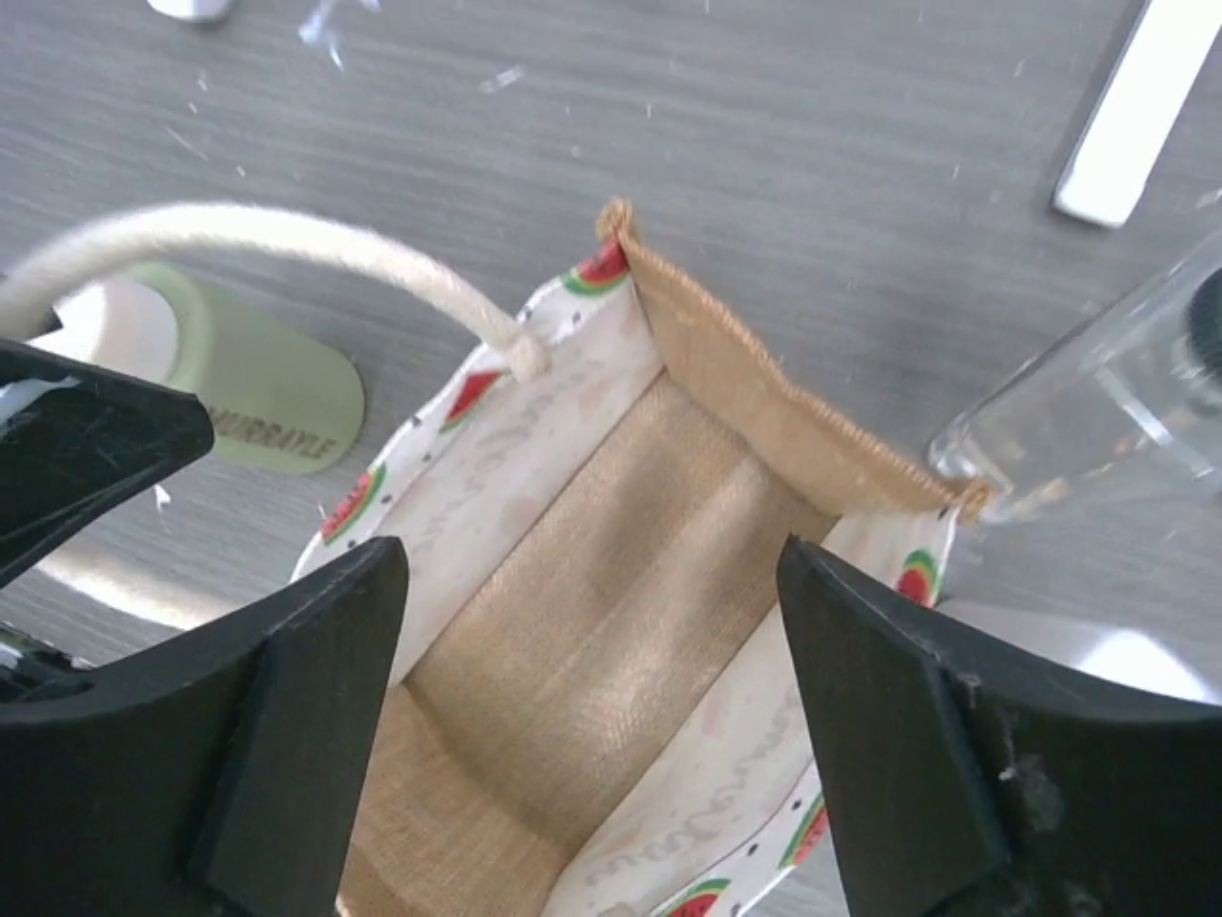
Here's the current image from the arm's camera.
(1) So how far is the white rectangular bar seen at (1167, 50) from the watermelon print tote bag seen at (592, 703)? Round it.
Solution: 38 centimeters.
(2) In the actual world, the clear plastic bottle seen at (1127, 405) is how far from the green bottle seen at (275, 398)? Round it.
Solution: 30 centimeters.
